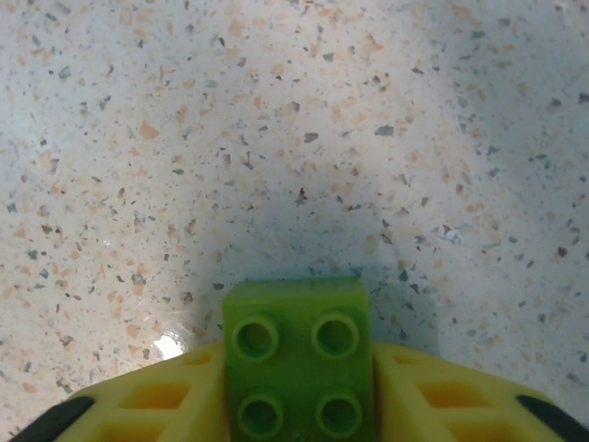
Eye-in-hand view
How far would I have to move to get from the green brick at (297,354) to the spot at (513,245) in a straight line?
61 mm.
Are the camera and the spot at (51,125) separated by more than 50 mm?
Yes.
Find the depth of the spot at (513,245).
90 mm.
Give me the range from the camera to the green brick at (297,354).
74 mm.
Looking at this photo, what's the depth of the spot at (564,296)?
90 mm.
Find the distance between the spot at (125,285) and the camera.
97 mm.
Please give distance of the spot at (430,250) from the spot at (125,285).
81 mm.
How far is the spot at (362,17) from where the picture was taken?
90 mm.
